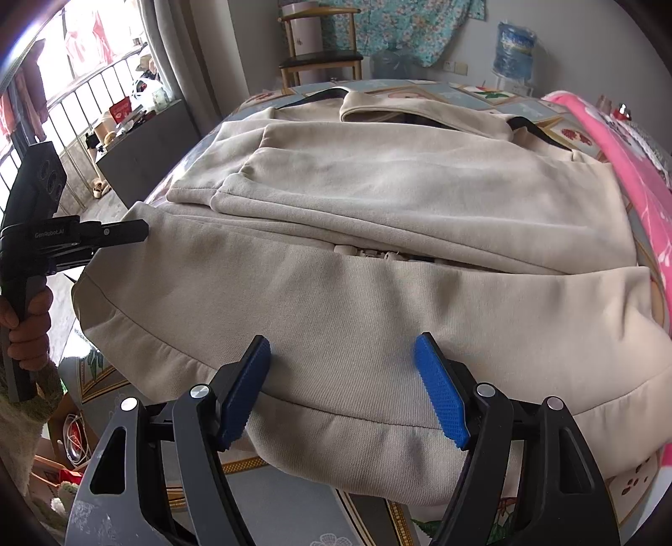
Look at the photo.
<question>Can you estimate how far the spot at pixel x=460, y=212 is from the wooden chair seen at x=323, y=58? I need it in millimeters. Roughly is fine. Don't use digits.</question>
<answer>One thousand two hundred thirty-six millimetres</answer>
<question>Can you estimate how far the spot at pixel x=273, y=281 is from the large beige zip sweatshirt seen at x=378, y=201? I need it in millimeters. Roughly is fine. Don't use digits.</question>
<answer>Eighty-two millimetres</answer>
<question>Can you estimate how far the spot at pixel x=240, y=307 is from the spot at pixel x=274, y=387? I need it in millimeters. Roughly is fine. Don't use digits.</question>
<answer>Forty-eight millimetres</answer>
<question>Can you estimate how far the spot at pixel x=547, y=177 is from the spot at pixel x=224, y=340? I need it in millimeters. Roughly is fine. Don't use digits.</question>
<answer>Two hundred seventy-three millimetres</answer>
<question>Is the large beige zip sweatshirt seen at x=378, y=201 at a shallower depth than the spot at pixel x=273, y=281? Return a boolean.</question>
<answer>False</answer>
